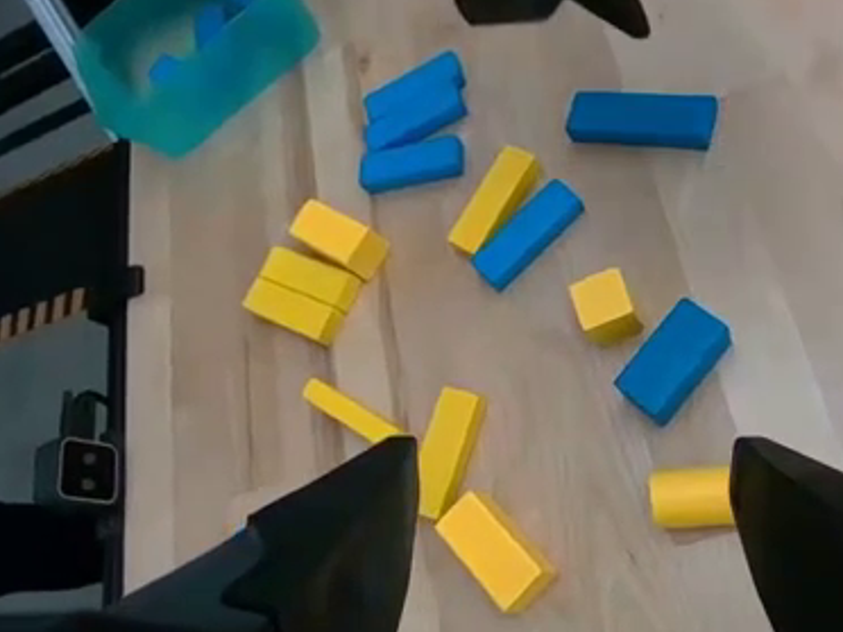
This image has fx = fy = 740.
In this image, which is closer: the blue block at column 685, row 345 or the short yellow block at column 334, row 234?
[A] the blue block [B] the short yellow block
A
